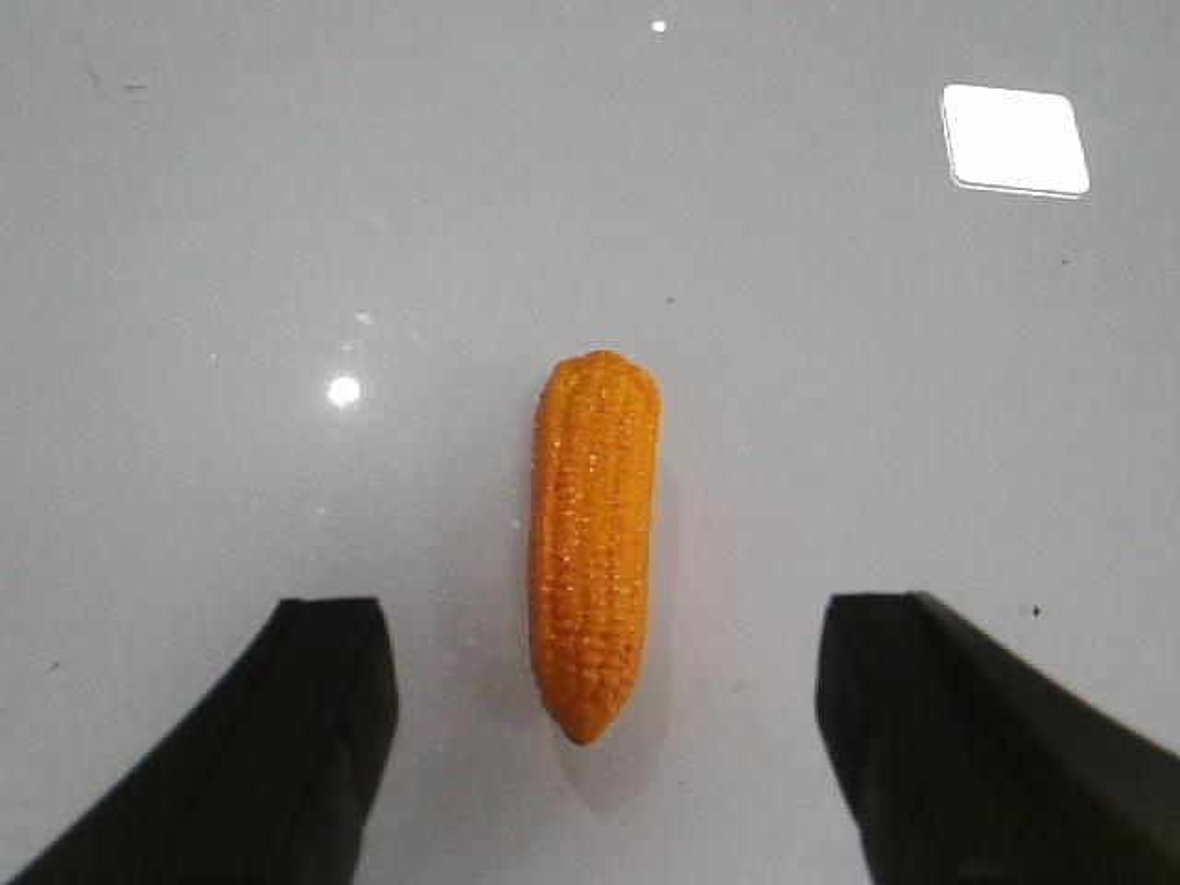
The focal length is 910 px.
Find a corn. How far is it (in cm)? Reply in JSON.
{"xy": [600, 401], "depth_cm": 31.9}
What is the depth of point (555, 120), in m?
0.45
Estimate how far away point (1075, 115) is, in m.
0.47
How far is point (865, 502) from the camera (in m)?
0.35
